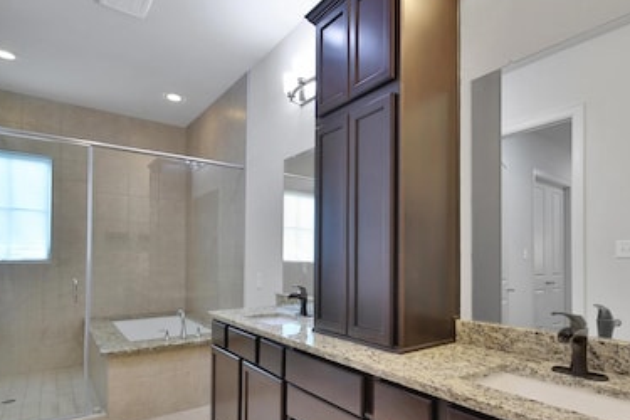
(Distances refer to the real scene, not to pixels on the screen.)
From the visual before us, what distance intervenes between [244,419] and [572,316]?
1737 mm

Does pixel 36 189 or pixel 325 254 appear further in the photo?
pixel 36 189

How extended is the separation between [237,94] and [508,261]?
3.19 meters

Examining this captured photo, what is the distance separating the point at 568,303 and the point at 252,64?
3.21 m

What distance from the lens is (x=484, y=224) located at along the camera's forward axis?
5.42 feet

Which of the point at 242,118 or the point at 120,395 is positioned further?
the point at 242,118

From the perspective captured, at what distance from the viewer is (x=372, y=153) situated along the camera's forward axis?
66.6 inches

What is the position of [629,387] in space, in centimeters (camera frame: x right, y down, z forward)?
(91, 51, 99)

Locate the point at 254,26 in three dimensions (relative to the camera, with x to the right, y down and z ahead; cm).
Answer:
(-40, -129, 312)

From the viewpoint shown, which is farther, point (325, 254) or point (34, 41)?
point (34, 41)

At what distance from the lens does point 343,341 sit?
1.67m

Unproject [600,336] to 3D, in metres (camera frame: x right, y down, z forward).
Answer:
(0.95, 0.42, 1.17)

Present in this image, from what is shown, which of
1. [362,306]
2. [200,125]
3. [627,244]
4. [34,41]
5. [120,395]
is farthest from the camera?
[200,125]

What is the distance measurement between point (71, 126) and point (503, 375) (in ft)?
16.1

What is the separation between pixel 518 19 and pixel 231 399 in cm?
238

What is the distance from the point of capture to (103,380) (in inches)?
118

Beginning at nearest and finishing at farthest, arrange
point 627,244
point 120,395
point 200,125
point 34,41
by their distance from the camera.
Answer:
point 627,244
point 120,395
point 34,41
point 200,125

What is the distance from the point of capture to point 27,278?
12.4 ft

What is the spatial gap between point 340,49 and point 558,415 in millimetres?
1746

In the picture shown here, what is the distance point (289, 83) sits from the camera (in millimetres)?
3070

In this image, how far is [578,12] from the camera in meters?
1.43

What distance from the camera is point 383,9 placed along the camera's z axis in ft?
5.68

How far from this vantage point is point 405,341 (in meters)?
1.47
